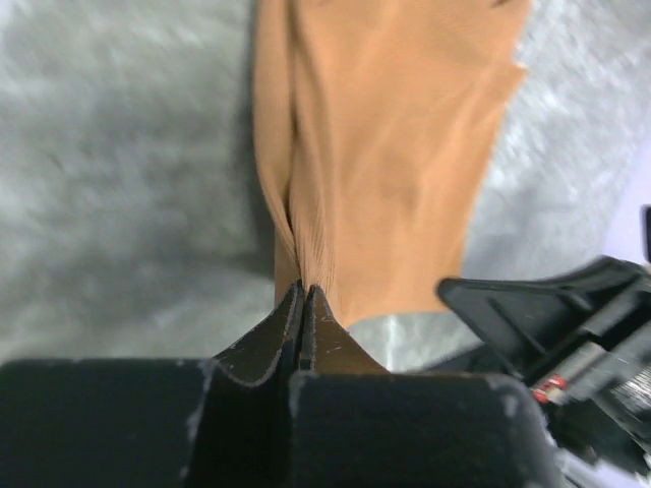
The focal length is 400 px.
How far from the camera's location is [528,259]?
436 mm

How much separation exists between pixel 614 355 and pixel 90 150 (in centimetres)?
28.6

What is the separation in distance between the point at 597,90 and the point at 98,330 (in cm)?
47.6

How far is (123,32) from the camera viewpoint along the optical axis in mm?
128

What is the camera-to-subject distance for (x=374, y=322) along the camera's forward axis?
28.3 centimetres

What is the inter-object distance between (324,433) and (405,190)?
0.219 metres

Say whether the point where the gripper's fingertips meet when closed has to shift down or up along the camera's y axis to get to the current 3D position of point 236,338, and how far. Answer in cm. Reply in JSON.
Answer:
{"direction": "down", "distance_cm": 2.9}

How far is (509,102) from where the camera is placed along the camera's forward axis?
0.956ft

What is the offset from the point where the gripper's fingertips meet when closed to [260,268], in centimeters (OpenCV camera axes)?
(-2.6, -0.7, 5.0)

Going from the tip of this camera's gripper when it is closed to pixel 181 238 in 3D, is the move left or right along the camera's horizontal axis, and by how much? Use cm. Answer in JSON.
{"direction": "left", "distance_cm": 5.4}

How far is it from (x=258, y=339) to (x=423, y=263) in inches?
7.81

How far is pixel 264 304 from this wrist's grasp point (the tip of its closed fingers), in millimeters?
67

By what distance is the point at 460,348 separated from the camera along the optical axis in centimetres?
39.8

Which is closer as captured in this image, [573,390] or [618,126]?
[573,390]

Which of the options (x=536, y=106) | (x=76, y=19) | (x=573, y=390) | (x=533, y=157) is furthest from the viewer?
(x=533, y=157)

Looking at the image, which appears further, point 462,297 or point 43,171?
point 462,297

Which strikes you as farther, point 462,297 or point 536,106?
point 536,106

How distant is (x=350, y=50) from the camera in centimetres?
18.3

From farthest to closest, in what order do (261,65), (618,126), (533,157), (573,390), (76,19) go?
(618,126) > (533,157) > (573,390) > (261,65) > (76,19)

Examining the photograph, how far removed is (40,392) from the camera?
0.105 ft

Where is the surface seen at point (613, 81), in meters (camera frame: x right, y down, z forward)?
(0.306, -0.174, 0.415)

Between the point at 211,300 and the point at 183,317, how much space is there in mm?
14

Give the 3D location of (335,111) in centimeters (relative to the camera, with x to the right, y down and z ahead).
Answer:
(0.5, -6.5, 19.0)

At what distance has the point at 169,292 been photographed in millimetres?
172

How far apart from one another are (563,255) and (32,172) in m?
0.559

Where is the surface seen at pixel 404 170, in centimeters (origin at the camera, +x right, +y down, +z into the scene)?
(4.7, -4.5, 23.3)

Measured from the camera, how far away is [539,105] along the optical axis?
32.7 centimetres
